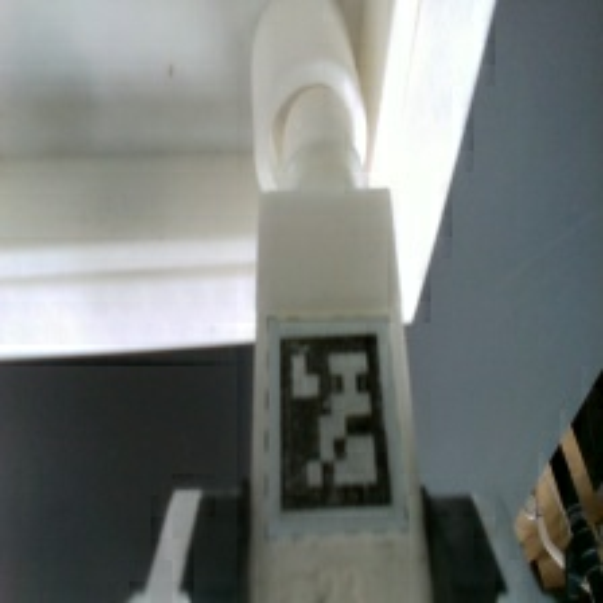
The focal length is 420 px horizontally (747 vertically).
Is the spot at pixel [265, 173] nearer the camera than the spot at pixel [22, 477], or is it the reverse?
[A] the spot at pixel [22, 477]
[B] the spot at pixel [265, 173]

B

Let me know the depth of the spot at pixel [545, 510].
[A] 3.02 metres
[B] 2.13 metres

B

camera to the spot at pixel [472, 60] distance pls
[A] 0.12 metres
[B] 0.31 metres
[C] 0.19 metres
[D] 0.51 metres

A

Is the distance from the camera to the spot at pixel [423, 109] greater than the distance to the spot at pixel [507, 49]?
[A] Yes
[B] No

B

What's the distance from my viewpoint to the spot at pixel [418, 41]?
[A] 0.49 metres
[B] 0.24 metres
[C] 0.11 metres
[D] 0.05 metres

C

what is distance between the spot at pixel [545, 510] and the spot at pixel [423, 109]
[A] 3.82 metres
[B] 2.41 metres

B

